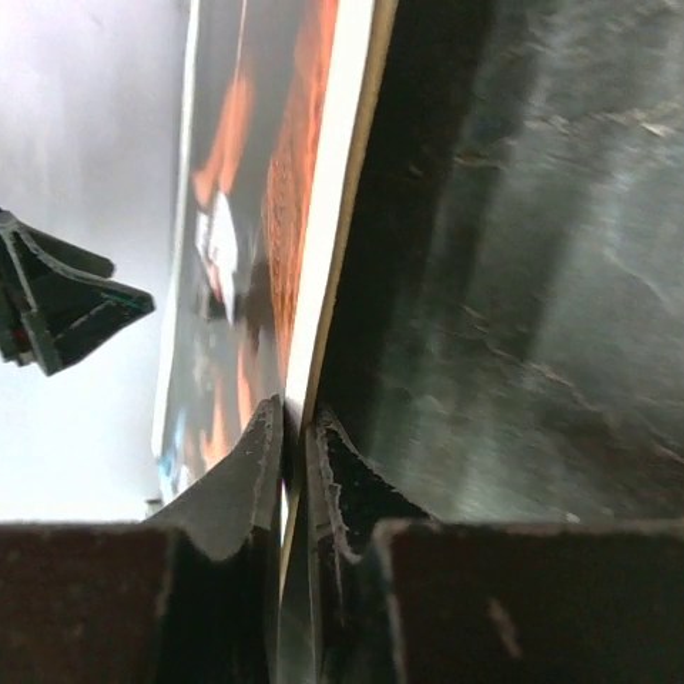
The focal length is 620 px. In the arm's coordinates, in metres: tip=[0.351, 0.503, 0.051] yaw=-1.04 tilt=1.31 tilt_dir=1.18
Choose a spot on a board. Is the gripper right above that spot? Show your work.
Board: at (274, 127)
Where the gripper would land: (430, 406)
Error right in the picture ≈ -0.061 m
Error up in the picture ≈ 0.092 m
Picture right, in the arm's axes = (cos(yaw), sin(yaw)) = (cos(-1.04), sin(-1.04)) = (0.506, -0.862)
Picture up, in the arm's axes = (-sin(yaw), cos(yaw)) = (0.862, 0.506)
Move = error right · picture right + error up · picture up = -0.061 · (0.506, -0.862) + 0.092 · (0.862, 0.506) = (0.048, 0.099) m
Goal = tip + move = (0.351, 0.503) + (0.048, 0.099) = (0.399, 0.602) m
Distance to move = √(0.048² + 0.099²) = 0.110 m
Lined up (within 0.02 m)? 0.110 ≥ 0.02, so no
